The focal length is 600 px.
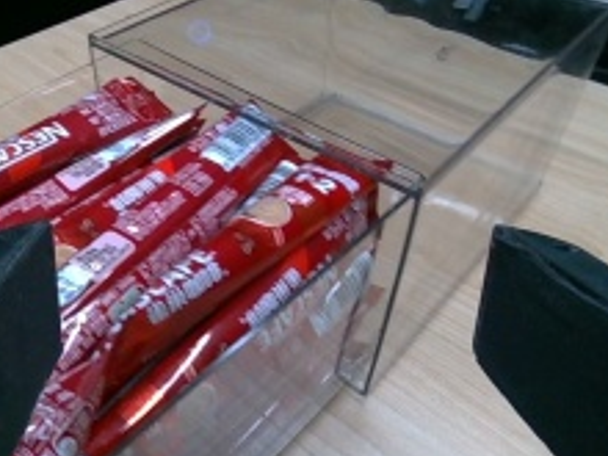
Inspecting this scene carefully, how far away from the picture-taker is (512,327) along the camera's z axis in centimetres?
9.3

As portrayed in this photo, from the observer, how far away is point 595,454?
0.078 meters

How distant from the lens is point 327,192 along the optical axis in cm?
18.2

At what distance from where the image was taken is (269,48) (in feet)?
1.132

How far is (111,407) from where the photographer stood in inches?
5.39

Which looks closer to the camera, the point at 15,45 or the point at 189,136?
the point at 189,136

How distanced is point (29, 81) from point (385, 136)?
261 millimetres

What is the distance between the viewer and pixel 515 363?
0.304 feet

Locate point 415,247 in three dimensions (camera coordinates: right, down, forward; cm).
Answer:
(3.6, 0.6, 20.5)

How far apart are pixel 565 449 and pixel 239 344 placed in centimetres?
8.2

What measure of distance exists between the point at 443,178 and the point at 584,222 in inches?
7.55

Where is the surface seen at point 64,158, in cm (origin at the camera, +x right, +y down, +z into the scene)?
(-8.3, -2.4, 20.1)

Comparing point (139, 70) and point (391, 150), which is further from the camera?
point (391, 150)

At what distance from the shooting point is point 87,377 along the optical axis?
12.5 centimetres

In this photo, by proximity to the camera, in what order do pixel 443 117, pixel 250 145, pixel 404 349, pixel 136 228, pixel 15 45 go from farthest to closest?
pixel 15 45 → pixel 443 117 → pixel 404 349 → pixel 250 145 → pixel 136 228

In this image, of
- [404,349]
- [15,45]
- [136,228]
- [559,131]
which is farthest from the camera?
[15,45]

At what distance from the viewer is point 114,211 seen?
17.4 centimetres

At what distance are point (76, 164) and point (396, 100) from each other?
0.240 m

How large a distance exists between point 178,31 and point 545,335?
0.793ft

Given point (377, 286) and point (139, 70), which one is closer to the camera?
point (377, 286)

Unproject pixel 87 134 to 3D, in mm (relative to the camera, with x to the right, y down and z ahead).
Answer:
(-78, -34, 208)

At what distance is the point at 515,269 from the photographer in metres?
0.092

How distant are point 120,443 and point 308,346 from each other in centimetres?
7.5
